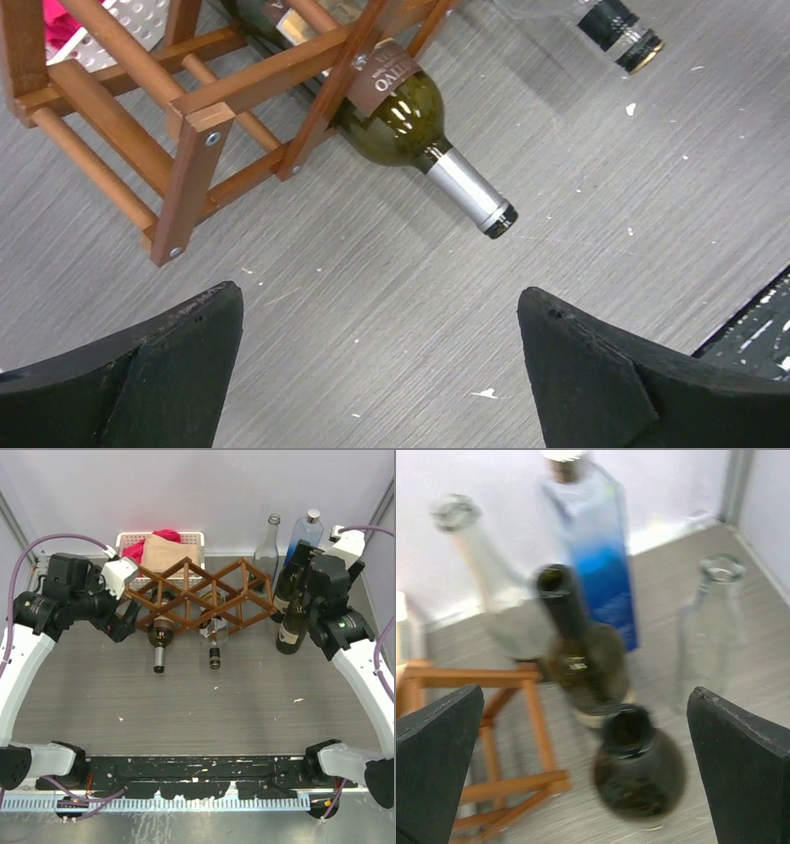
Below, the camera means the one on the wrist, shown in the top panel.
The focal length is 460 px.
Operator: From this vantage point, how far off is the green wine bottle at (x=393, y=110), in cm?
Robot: approximately 30.8 centimeters
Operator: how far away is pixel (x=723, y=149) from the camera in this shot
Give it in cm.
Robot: approximately 40.1 centimeters
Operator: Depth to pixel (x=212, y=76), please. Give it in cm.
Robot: approximately 33.5 centimeters
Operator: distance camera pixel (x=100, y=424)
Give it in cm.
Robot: approximately 7.5 centimeters
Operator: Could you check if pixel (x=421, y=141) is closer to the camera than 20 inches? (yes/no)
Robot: yes
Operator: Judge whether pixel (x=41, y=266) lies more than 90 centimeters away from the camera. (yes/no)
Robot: no
